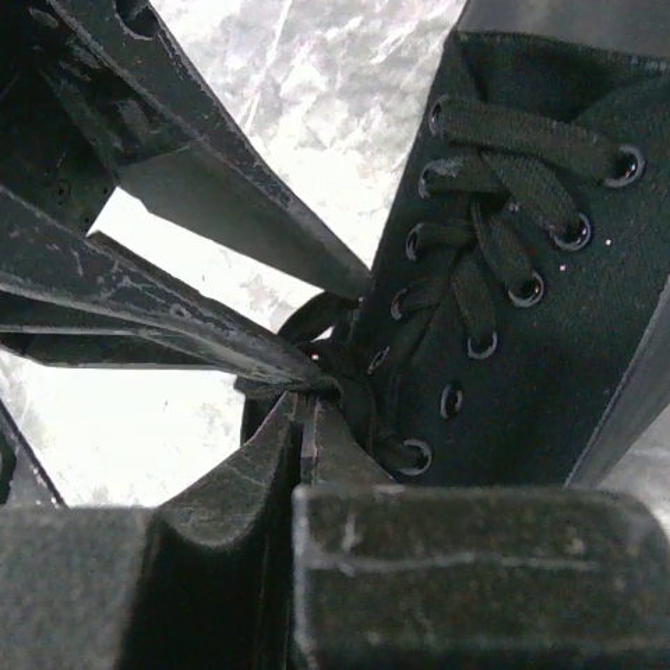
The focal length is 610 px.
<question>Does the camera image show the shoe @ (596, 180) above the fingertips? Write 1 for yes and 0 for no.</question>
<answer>1.</answer>
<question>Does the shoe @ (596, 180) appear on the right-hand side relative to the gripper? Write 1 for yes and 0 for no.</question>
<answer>1</answer>
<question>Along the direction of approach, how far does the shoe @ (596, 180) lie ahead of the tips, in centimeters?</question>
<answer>2.8 cm or so.</answer>
